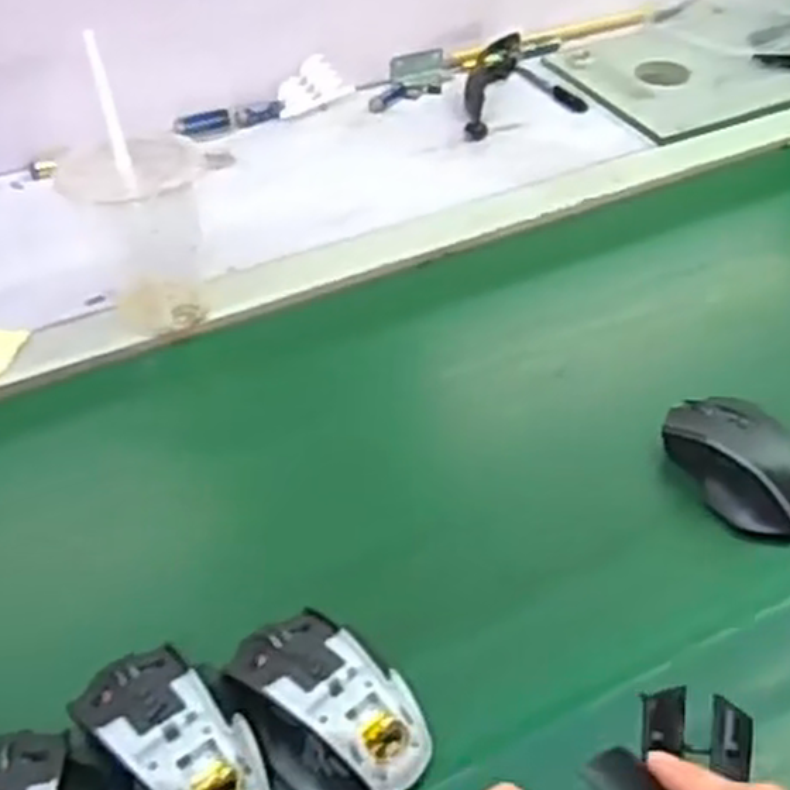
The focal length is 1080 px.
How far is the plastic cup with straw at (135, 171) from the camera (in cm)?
75.3
